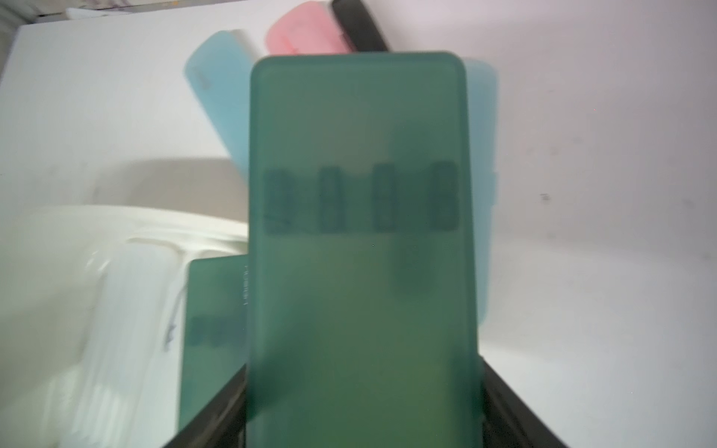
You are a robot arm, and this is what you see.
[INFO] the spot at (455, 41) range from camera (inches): 9.7
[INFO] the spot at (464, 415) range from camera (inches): 2.8
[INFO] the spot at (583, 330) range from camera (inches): 7.2
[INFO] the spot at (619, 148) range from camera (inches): 7.8
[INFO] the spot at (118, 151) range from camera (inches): 12.8
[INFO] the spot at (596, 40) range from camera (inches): 8.5
